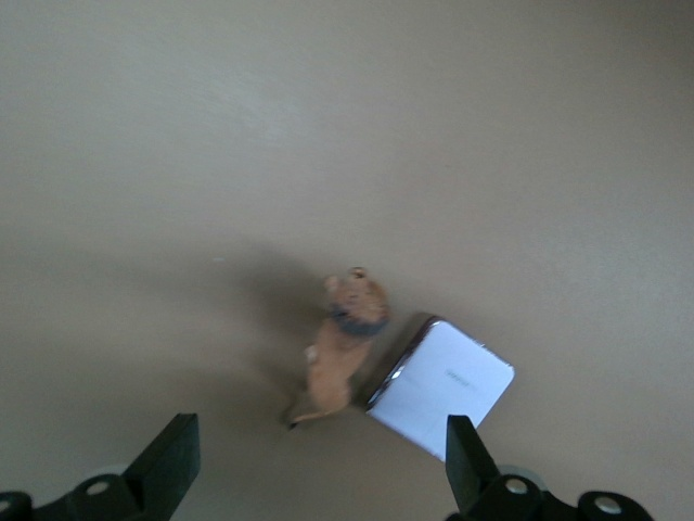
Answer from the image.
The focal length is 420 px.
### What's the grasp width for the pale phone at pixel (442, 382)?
7.8 centimeters

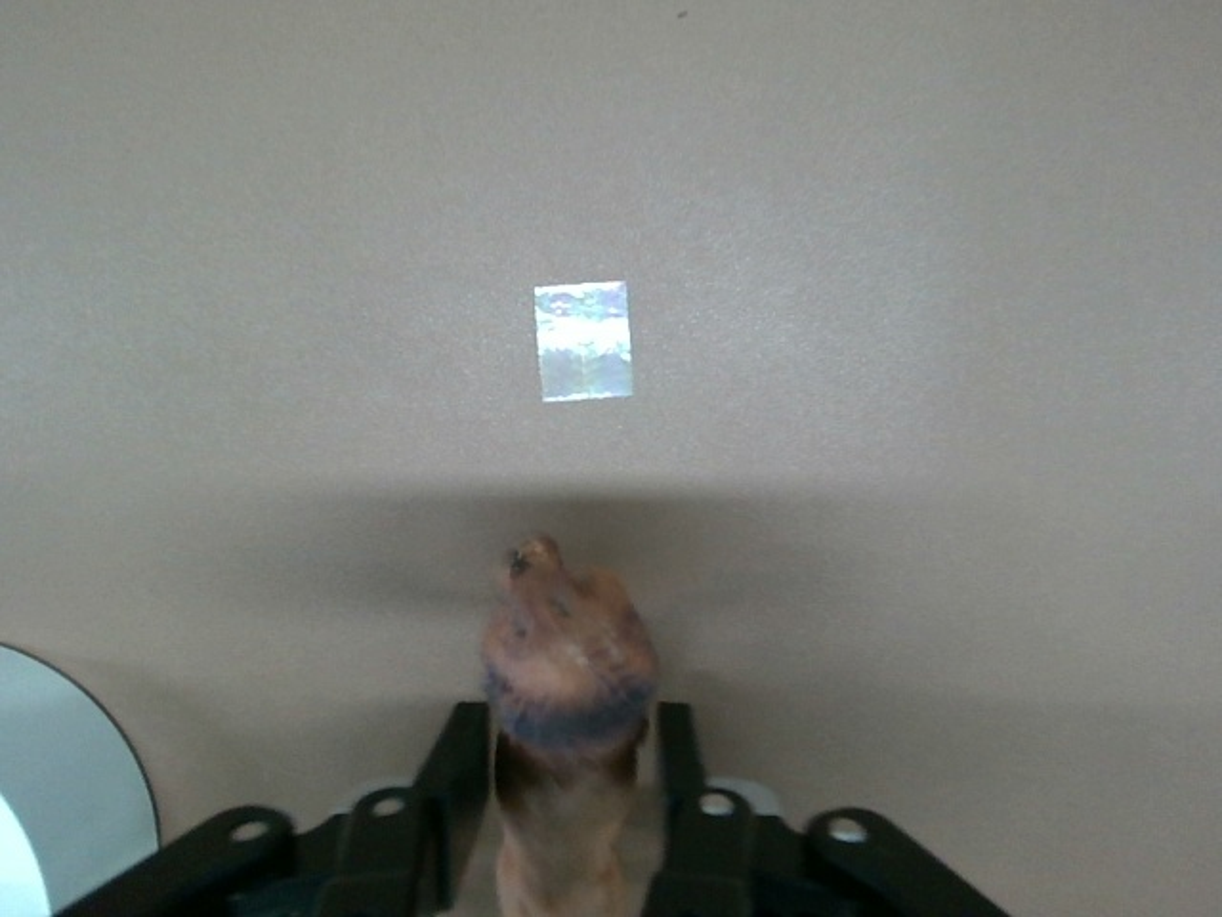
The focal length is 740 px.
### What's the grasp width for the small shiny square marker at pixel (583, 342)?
2.4 centimeters

